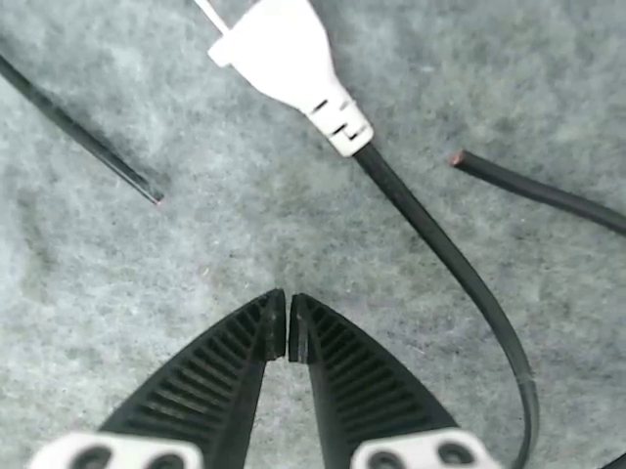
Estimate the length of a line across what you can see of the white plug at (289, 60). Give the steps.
Actual size ≈ 1.9 cm
Edge pixels: (265, 94), (319, 20)
Apparent size = √((319 - 265)² + (94 - 20)²) = 92 px
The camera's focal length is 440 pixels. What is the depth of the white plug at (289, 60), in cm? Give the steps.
Distance = focal length · actual size / apparent size = 440 · 1.9 / 92 = 9.1 cm
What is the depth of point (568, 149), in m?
0.109
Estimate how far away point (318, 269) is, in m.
0.122
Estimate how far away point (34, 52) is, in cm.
10.3
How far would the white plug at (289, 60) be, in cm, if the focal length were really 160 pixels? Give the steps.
Distance = focal length · actual size / apparent size = 160 · 1.9 / 92 = 3.3 cm
